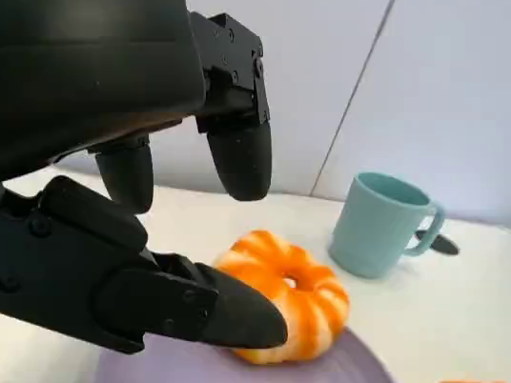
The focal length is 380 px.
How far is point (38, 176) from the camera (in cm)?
45.6
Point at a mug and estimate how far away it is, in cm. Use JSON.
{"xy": [384, 209], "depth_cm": 37.2}
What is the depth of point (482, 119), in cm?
51.4
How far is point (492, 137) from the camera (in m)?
0.534
